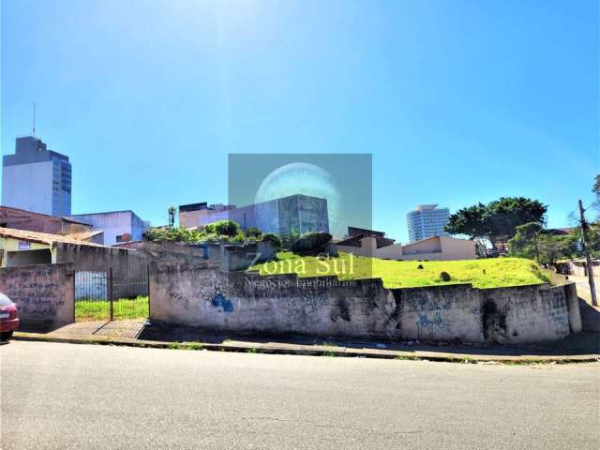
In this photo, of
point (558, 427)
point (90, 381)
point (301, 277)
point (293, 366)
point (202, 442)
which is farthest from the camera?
point (301, 277)

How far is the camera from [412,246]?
3869 cm

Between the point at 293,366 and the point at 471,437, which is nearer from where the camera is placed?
the point at 471,437

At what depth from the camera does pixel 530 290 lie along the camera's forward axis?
1159cm

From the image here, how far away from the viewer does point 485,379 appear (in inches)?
261

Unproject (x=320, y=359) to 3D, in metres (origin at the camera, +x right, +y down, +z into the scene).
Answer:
(0.43, 2.86, 8.18)

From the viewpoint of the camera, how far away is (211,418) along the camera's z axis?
399 cm

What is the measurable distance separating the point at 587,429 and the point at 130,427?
4788mm

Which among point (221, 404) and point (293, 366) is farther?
point (293, 366)

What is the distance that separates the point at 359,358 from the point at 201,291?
488cm

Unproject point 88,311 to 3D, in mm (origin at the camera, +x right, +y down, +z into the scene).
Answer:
(-6524, 2676, 11875)

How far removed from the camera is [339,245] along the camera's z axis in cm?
3534

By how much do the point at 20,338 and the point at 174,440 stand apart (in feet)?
27.5

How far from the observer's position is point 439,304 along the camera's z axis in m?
10.7

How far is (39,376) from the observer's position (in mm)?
5473

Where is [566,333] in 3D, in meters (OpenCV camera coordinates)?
(8.70, 3.53, 12.55)

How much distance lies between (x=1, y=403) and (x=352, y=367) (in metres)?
5.31

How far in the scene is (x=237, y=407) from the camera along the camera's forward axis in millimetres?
4367

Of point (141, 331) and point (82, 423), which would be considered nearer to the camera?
point (82, 423)

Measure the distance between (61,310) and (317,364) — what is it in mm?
7969

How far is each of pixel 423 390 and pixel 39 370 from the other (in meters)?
5.72

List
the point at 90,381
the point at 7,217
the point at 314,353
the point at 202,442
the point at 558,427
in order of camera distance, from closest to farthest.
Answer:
the point at 202,442, the point at 558,427, the point at 90,381, the point at 314,353, the point at 7,217

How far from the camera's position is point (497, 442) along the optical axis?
145 inches
